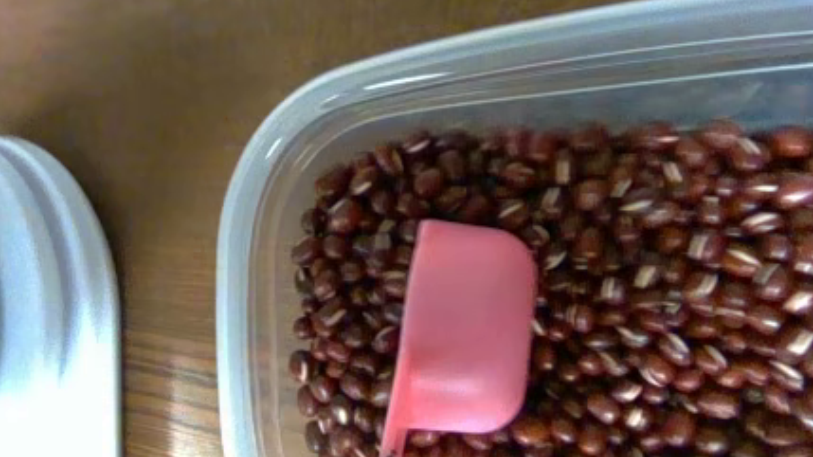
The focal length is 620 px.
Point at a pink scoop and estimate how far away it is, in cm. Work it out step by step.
Position in the image: (470, 287)
Edge pixels: (451, 432), (483, 228)
Size in pixels = √((483 - 451)² + (432 - 228)²) = 206 px
Real size ≈ 3.9 cm
Distance from the camera = focal length · real size / size in pixels = 620 · 3.9 / 206 = 11.7 cm
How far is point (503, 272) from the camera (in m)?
0.12
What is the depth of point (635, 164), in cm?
12.6
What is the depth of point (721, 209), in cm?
12.2
